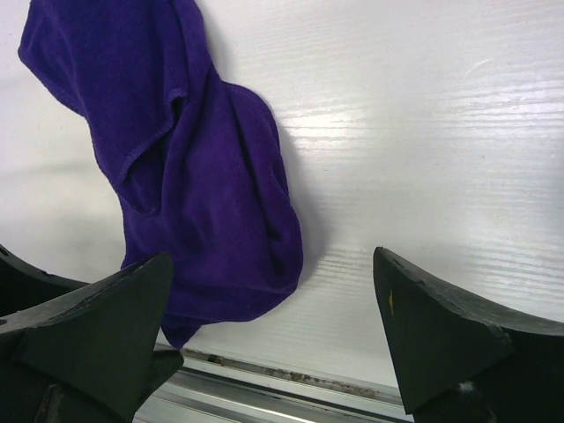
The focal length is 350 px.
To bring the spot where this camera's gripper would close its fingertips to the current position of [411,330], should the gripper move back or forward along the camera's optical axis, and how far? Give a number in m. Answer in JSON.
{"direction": "back", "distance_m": 0.043}

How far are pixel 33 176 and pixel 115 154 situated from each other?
16.5cm

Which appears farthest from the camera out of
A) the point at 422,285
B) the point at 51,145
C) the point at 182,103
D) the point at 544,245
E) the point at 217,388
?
the point at 51,145

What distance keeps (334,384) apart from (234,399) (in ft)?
0.289

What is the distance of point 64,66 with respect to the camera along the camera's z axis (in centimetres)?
24.6

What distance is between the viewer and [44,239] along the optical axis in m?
0.349

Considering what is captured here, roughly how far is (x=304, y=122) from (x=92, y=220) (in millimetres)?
219

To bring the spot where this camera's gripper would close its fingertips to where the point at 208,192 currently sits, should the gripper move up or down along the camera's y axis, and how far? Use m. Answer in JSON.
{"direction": "up", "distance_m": 0.033}

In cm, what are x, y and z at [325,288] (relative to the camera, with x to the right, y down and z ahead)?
(2.8, 5.1, 23.7)

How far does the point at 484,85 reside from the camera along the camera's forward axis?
0.612ft

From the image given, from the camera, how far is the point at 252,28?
234 mm

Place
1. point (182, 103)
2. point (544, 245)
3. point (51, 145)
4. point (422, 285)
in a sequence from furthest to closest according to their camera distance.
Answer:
point (51, 145), point (182, 103), point (544, 245), point (422, 285)

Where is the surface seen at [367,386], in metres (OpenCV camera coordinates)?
(0.057, 0.117, 0.234)

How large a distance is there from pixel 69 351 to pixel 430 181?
0.190 metres

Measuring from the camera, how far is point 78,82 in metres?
0.231

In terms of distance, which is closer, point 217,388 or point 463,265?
point 463,265

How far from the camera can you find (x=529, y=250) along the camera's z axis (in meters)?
0.188

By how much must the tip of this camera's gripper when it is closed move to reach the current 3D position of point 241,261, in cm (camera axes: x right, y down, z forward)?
(-2.2, 1.1, 7.1)

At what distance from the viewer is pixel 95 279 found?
0.326m

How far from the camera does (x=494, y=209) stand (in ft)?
0.630

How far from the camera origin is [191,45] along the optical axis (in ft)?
0.768

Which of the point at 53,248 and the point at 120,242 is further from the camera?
the point at 53,248

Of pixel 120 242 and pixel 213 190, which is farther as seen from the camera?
pixel 120 242

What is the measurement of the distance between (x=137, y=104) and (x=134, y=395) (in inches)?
7.43

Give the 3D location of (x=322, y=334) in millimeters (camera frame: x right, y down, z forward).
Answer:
(27, 84, 242)

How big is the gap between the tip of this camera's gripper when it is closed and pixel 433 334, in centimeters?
7.4

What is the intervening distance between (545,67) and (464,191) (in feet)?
0.237
